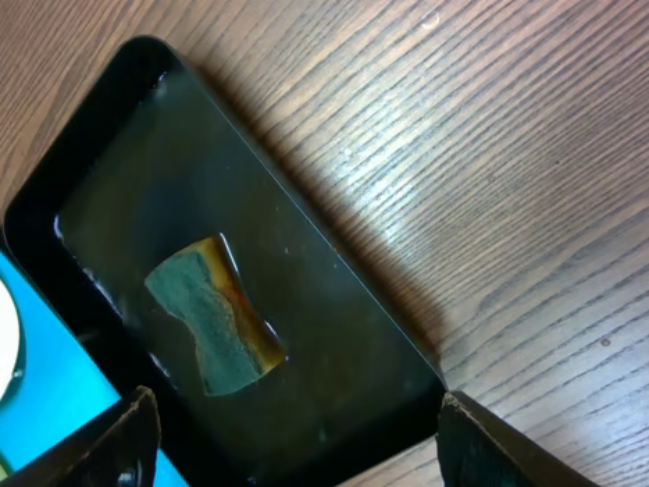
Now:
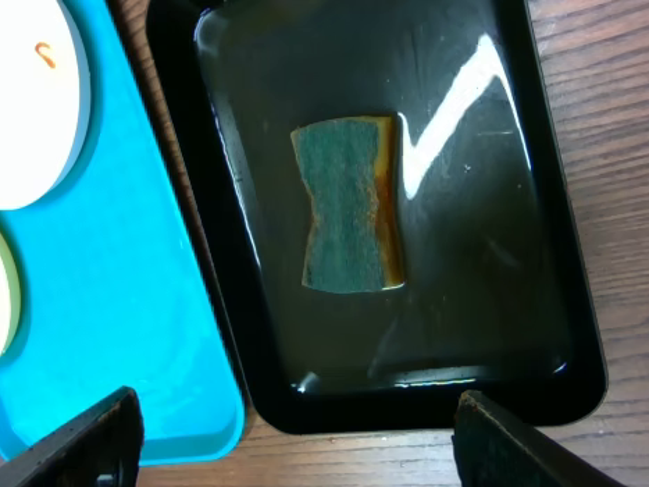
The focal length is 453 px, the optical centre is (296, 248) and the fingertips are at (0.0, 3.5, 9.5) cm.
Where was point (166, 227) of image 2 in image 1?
[96, 386]
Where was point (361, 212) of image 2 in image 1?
[220, 320]
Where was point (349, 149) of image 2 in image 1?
[186, 277]
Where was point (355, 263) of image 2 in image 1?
[232, 363]
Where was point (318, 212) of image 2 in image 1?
[193, 331]
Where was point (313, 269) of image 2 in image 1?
[208, 379]
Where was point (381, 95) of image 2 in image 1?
[203, 221]
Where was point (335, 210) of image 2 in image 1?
[197, 328]
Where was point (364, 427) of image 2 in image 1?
out of view
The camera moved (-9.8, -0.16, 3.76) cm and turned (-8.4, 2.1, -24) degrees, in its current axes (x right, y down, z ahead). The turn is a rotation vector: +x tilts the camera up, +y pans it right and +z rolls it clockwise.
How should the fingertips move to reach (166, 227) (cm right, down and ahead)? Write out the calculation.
In image 1: (96, 386)
Lens distortion: small
Without the rotation = (96, 386) rotated by (8.4, -2.1, 24) degrees = (55, 224)
Shift in x = 55 - 166 = -111 px
Pixels from centre = 55 - 296 = -241 px
Depth = (focal length · move right - pixels from centre · move ahead) / shift = (453 · (-9.8) - (-241) · 3.76) / (-111) = (-4439.4 - (-906.16)) / (-111) = -3533.24 / (-111) = 31.8 cm
Right of the camera = (x - centre x) · depth / focal length = (166 - 296) · 31.8 / 453 = -9.1 cm
Down from the camera = (y - centre y) · depth / focal length = (227 - 248) · 31.8 / 453 = -1.5 cm
Offset = (right, down, depth) - fingertips = (-9.1, -1.5, 31.8) - (0.0, 3.5, 9.5) = (-9.1, -5.0, 22.3) cm
Between the fingers? no
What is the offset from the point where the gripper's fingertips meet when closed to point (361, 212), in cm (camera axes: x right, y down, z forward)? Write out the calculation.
In image 1: (220, 320)
Lens distortion: small
Without the rotation = (220, 320) rotated by (8.4, -2.1, 24) degrees = (195, 215)
Shift in x = 195 - 361 = -166 px
Pixels from centre = 195 - 296 = -101 px
Depth = (focal length · move right - pixels from centre · move ahead) / shift = (453 · (-9.8) - (-101) · 3.76) / (-166) = (-4439.4 - (-379.76)) / (-166) = -4059.64 / (-166) = 24.5 cm
Right of the camera = (x - centre x) · depth / focal length = (361 - 296) · 24.5 / 453 = 3.5 cm
Down from the camera = (y - centre y) · depth / focal length = (212 - 248) · 24.5 / 453 = -1.9 cm
Offset = (right, down, depth) - fingertips = (3.5, -1.9, 24.5) - (0.0, 3.5, 9.5) = (3.5, -5.4, 15.0) cm
Between the fingers? no
